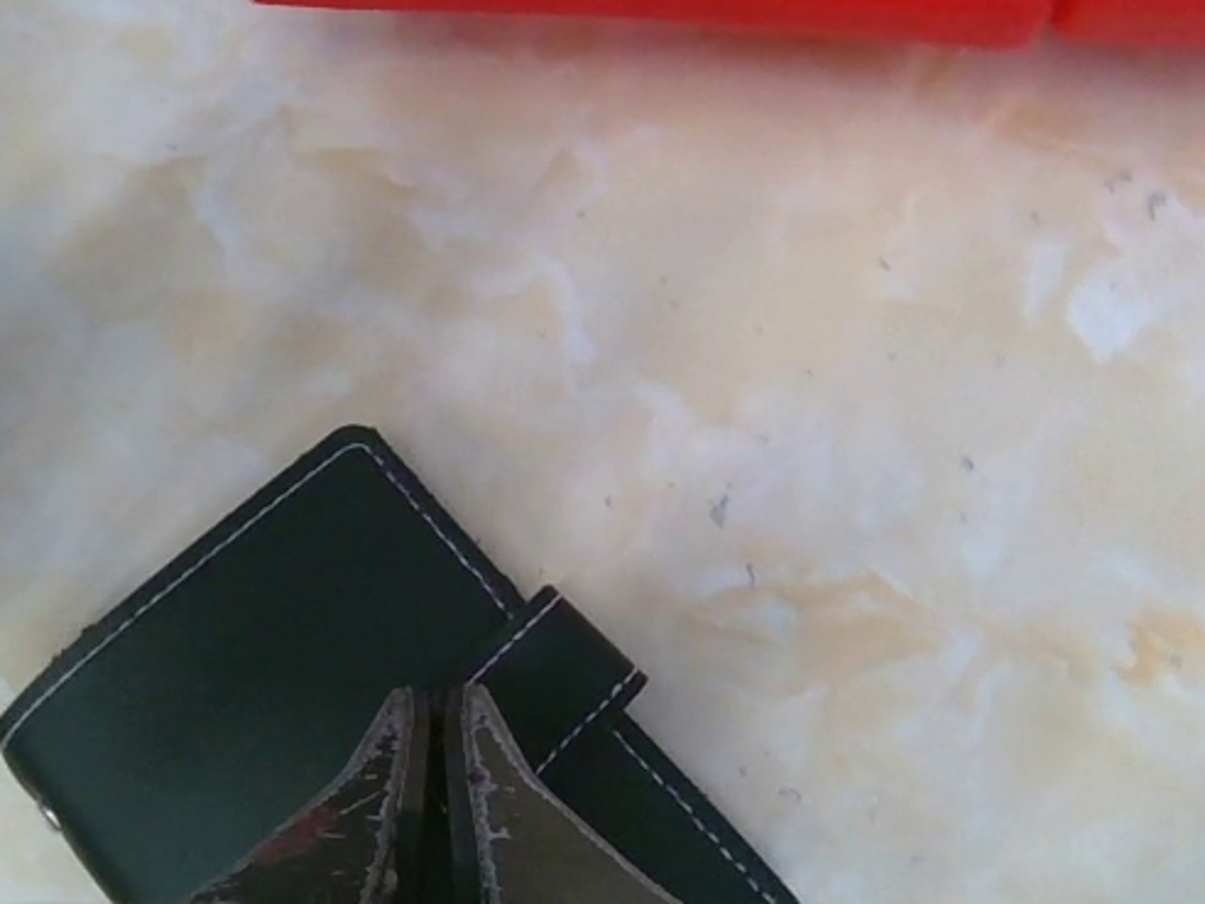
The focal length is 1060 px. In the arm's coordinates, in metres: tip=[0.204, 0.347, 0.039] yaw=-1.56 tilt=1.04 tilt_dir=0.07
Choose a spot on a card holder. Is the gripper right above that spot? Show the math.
Card holder: at (184, 726)
Going straight down, the gripper lands at: (460, 715)
Error right in the image ≈ -0.045 m
Error up in the image ≈ -0.003 m
Image right, in the arm's axes = (cos(yaw), sin(yaw)) = (cos(-1.56), sin(-1.56)) = (0.011, -1.000)
Image up, in the arm's axes = (-sin(yaw), cos(yaw)) = (1.000, 0.011)
Move = error right · image right + error up · image up = -0.045 · (0.011, -1.000) + (-0.003) · (1.000, 0.011) = (-0.003, 0.045) m
New position = tip + move = (0.204, 0.347) + (-0.003, 0.045) = (0.201, 0.392) m
Length of the move = √((-0.003)² + 0.045²) = 0.045 m
Lined up (within 0.02 m)? 0.045 ≥ 0.02, so no
